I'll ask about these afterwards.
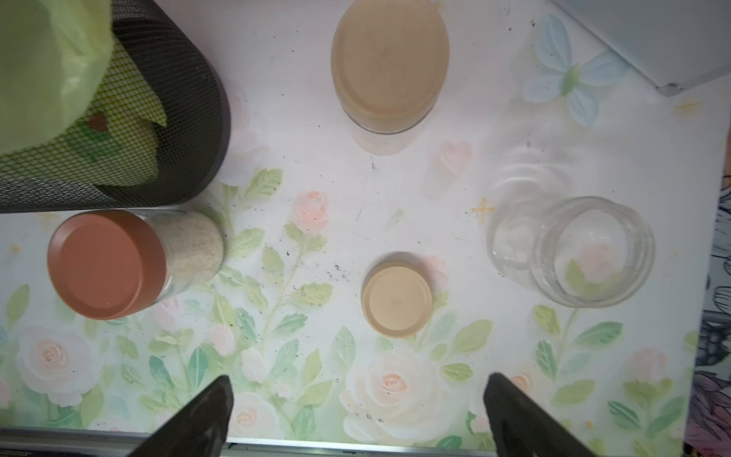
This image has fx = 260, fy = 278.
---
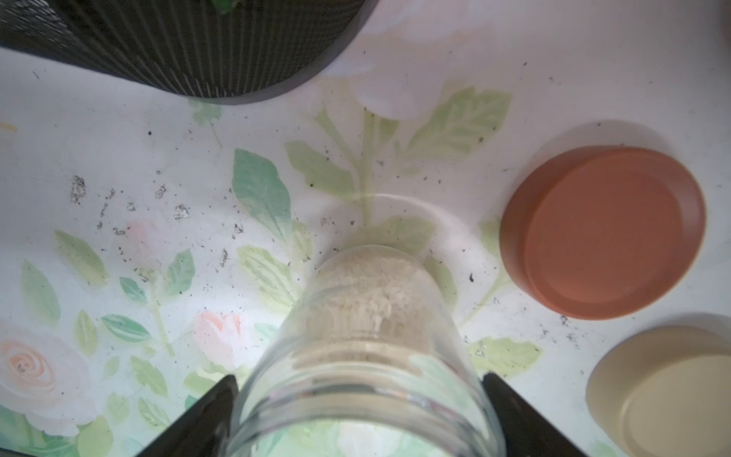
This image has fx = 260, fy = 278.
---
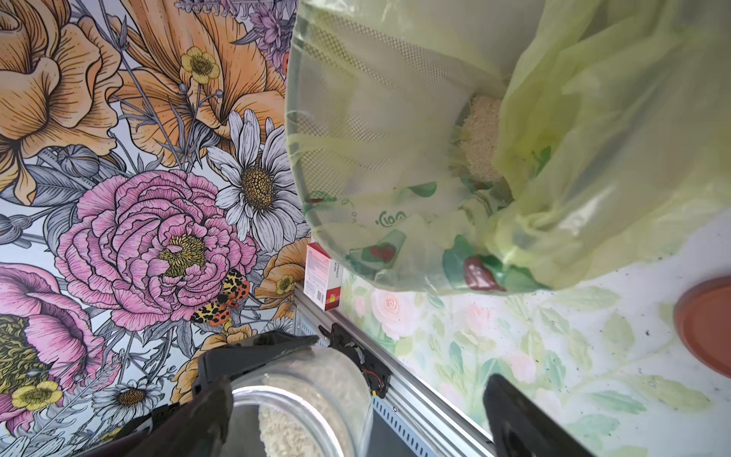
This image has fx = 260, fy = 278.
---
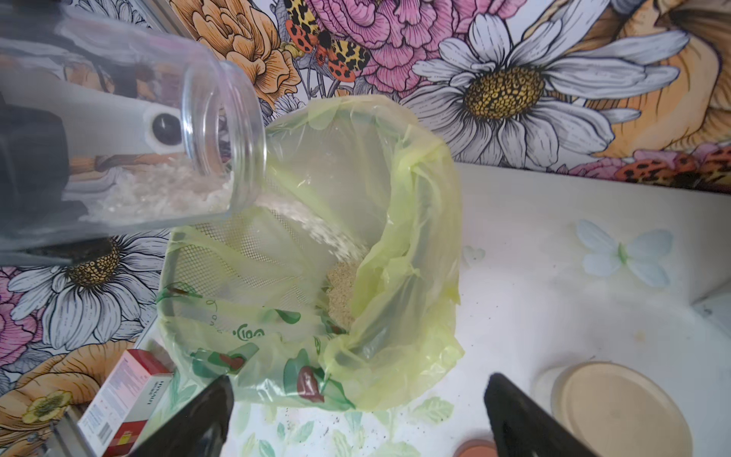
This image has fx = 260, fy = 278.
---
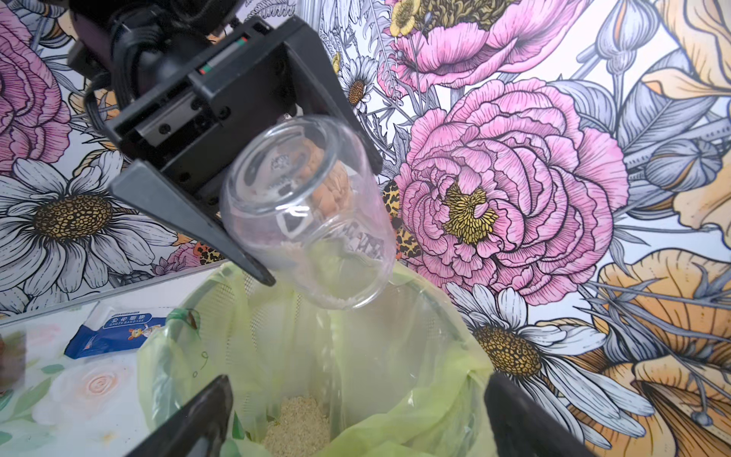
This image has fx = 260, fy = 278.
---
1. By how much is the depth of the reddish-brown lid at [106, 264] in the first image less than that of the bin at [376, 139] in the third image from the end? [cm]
7.4 cm
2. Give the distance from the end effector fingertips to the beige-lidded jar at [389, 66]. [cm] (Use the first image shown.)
18.4 cm
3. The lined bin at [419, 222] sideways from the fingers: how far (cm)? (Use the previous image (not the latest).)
right: 3.6 cm
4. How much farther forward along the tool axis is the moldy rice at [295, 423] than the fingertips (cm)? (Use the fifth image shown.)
13.9 cm
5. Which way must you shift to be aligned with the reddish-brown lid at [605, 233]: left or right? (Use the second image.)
right
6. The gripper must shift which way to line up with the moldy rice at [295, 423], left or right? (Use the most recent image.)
left
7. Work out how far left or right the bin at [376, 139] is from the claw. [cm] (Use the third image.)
right: 1.6 cm
